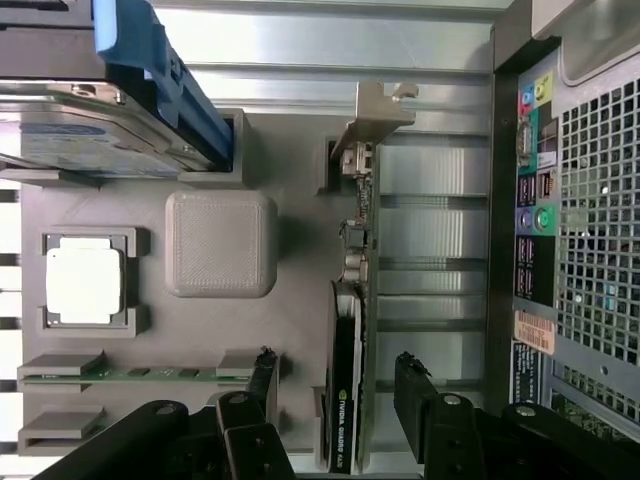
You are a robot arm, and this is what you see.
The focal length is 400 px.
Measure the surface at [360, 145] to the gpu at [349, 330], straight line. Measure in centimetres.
7.9
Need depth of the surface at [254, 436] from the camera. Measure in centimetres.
8.4
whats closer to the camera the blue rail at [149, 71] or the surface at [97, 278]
blue rail at [149, 71]
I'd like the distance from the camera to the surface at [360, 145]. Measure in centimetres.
16.6
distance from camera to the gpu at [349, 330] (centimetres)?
17.1
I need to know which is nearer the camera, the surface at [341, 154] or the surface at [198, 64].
surface at [341, 154]
